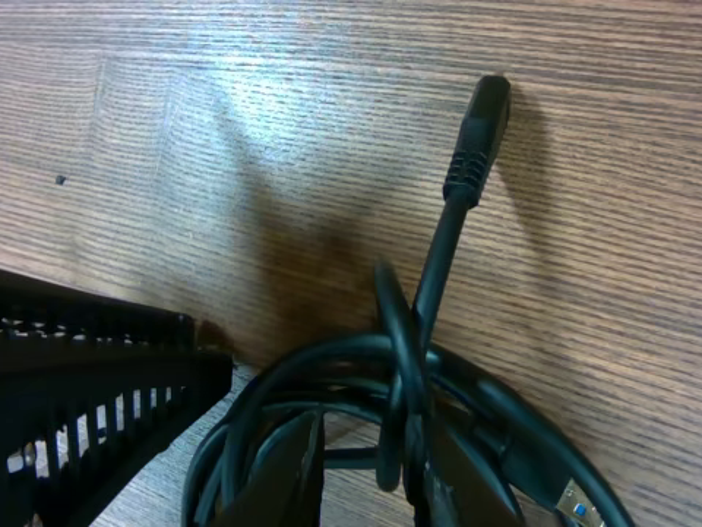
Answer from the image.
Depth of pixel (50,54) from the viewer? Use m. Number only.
0.203
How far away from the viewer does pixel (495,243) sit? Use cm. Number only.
14.0
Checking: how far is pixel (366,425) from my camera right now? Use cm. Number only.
15.6
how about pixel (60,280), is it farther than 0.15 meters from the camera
yes
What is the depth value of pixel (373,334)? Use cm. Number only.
13.9
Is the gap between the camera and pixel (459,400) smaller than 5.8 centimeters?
no
